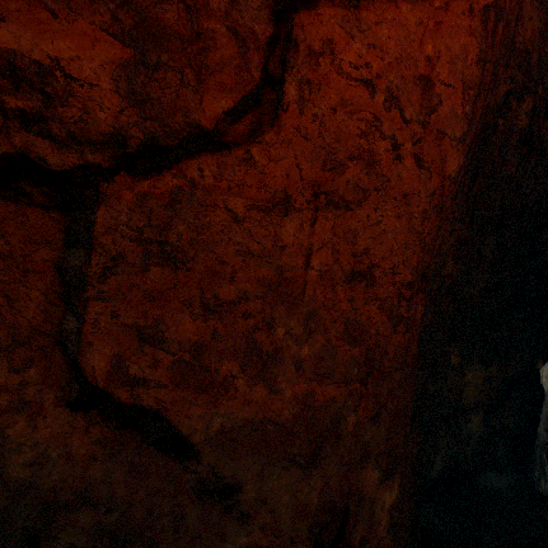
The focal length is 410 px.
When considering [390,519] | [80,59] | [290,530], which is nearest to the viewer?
[80,59]

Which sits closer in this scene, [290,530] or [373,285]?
[290,530]

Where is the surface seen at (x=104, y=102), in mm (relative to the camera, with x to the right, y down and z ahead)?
(-450, -462, 1080)

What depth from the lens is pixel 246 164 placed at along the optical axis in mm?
1197

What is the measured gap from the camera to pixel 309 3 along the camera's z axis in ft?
3.80

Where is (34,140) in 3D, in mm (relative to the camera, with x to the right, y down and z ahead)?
(-611, -348, 1064)

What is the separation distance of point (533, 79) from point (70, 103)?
247 centimetres

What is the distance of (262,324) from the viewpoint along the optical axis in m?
1.25

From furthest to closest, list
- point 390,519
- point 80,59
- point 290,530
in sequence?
point 390,519 > point 290,530 > point 80,59

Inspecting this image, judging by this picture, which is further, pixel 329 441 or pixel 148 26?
pixel 329 441

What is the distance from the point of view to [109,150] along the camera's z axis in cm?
110

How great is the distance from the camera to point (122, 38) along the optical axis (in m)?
1.05

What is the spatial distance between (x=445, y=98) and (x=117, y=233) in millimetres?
1218

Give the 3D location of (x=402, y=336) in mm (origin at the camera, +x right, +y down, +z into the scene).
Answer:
(460, 217, 1447)

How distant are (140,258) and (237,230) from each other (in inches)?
11.0

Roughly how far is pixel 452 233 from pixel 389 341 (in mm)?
886

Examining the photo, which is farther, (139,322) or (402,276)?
(402,276)

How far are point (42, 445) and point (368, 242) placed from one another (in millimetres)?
1094

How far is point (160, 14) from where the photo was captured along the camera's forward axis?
105 centimetres

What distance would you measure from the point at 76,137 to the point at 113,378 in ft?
2.12

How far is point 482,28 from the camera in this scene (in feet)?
4.77

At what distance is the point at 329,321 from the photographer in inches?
52.9

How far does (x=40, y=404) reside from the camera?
1.13 metres
